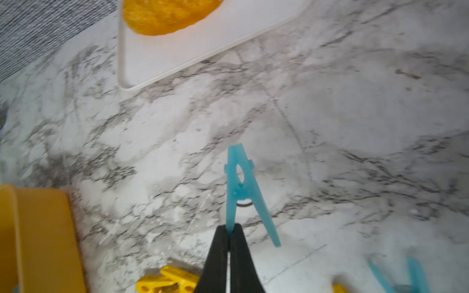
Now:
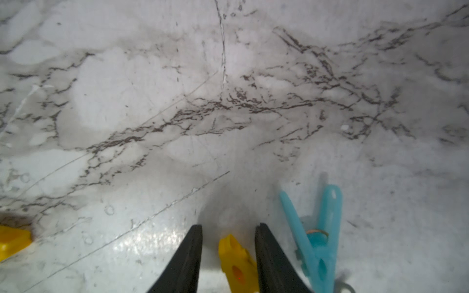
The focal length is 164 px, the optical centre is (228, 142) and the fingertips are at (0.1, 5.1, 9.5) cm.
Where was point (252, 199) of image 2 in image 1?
[348, 267]
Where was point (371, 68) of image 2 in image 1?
[422, 167]
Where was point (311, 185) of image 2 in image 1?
[396, 257]
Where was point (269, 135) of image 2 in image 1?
[351, 218]
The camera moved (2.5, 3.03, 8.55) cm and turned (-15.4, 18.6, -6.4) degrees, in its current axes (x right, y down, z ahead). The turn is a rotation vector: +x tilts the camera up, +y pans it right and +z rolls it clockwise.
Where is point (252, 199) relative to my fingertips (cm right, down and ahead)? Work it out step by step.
In image 1: (348, 267)
Lens distortion: small, but non-square pixels can throw off triangulation
Depth ≈ 9.6 cm
Right of the camera ≈ 1.4 cm
Down from the camera ≈ 3.1 cm
From the fingertips = (right, down, depth) - fingertips = (1.4, 3.1, 9.6) - (0.1, 5.1, 9.5) = (1.3, -2.0, 0.1) cm
Between the fingers? maybe
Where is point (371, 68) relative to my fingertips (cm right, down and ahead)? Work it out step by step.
In image 1: (422, 167)
Lens distortion: small, but non-square pixels can throw off triangulation
Depth ≈ 9.2 cm
Right of the camera ≈ 8.0 cm
Down from the camera ≈ -3.8 cm
From the fingertips = (right, down, depth) - fingertips = (8.0, -3.8, 9.2) - (0.1, 5.1, 9.5) = (7.9, -8.9, -0.3) cm
Between the fingers? no
